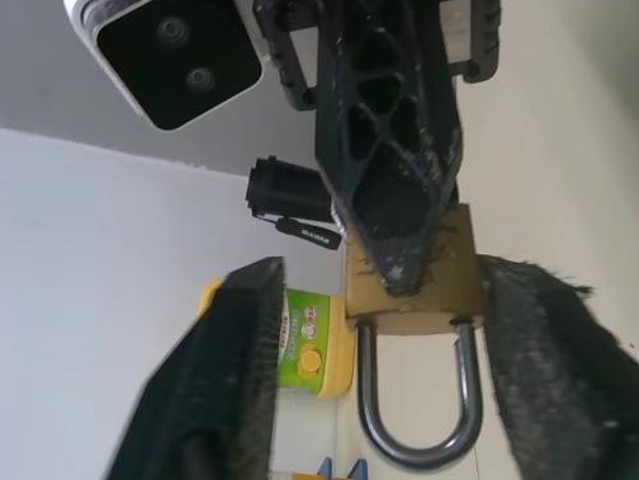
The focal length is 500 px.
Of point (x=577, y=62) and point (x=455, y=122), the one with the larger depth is point (x=577, y=62).
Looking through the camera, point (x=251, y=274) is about 94 millimeters away.
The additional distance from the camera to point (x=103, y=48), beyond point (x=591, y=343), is 67 millimeters.
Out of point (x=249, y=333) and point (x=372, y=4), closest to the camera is point (x=249, y=333).
